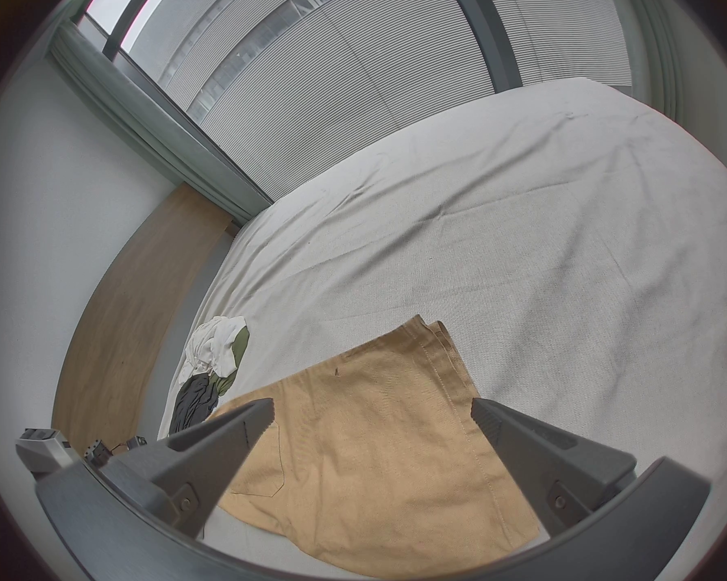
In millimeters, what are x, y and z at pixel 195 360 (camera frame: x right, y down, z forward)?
(-481, 197, 490)

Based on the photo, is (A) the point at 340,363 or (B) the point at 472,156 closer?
(A) the point at 340,363

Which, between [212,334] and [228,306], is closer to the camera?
[212,334]

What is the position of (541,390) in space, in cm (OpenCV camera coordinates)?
(16.0, 8.9, 14.1)

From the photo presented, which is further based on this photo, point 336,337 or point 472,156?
point 472,156

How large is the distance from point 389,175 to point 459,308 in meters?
0.424

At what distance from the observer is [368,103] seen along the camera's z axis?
0.748m

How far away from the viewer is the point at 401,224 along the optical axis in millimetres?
368

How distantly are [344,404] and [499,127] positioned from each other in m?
0.671

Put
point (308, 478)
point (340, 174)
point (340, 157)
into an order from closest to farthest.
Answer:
point (308, 478) < point (340, 174) < point (340, 157)

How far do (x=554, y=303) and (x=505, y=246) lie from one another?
0.098 metres

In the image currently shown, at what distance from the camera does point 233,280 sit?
72.5 centimetres

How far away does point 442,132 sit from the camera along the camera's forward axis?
1.686ft

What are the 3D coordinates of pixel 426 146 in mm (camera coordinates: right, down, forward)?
(172, -402, 505)

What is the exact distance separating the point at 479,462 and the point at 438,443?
4.2 cm

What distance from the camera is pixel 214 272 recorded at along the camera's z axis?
1.040m

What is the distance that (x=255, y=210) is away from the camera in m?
1.135

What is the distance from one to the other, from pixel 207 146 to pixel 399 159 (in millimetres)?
1072

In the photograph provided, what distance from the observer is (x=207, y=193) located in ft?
3.254

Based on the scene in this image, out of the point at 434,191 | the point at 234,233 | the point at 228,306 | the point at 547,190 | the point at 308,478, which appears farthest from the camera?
the point at 234,233

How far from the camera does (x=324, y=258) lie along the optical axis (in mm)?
443

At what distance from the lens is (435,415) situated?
7.00 inches

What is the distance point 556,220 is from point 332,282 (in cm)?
36.5
